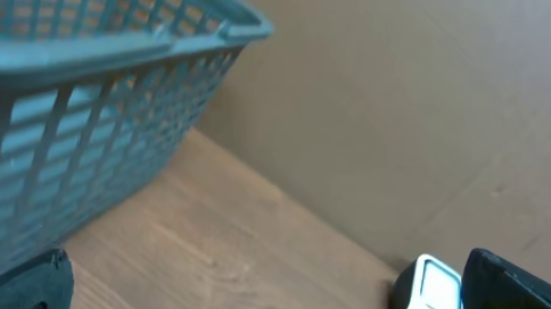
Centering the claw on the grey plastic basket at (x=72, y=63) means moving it 8.6 cm left and 3.0 cm up.
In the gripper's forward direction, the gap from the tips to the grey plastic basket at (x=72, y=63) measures 9.5 cm.
